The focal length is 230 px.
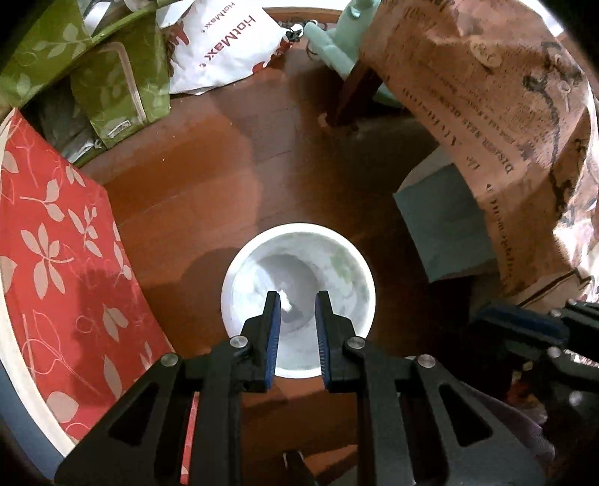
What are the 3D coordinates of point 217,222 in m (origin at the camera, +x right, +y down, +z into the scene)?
(-0.159, -0.037, 0.421)

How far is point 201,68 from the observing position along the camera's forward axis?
39.1 cm

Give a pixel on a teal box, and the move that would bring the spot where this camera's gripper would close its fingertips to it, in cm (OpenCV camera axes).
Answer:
(446,228), offset (30.3, -6.2, 27.9)

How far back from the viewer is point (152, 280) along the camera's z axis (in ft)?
1.220

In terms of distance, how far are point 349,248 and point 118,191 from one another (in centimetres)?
48.0

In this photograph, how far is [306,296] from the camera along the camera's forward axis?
42.1 centimetres

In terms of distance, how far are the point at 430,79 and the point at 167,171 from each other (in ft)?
1.624

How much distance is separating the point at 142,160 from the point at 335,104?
1.647ft

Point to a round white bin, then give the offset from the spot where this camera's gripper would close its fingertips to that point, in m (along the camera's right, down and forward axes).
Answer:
(298,299), offset (-0.003, 0.073, 0.288)

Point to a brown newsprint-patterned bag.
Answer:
(505,112)

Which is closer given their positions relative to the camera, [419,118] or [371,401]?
[371,401]

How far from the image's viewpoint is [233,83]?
48.1 cm

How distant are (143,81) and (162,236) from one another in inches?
12.95

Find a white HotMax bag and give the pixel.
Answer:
(221, 49)

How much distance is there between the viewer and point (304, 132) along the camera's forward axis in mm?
499

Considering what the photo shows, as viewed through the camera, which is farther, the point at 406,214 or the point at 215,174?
the point at 406,214

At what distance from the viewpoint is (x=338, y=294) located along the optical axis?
1.137ft

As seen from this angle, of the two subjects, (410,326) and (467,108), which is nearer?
(467,108)

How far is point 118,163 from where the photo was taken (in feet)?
1.251

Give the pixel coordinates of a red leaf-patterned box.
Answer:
[56,262]

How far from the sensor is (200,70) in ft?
1.289

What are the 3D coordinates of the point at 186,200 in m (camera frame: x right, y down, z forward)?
(-0.227, -0.081, 0.412)
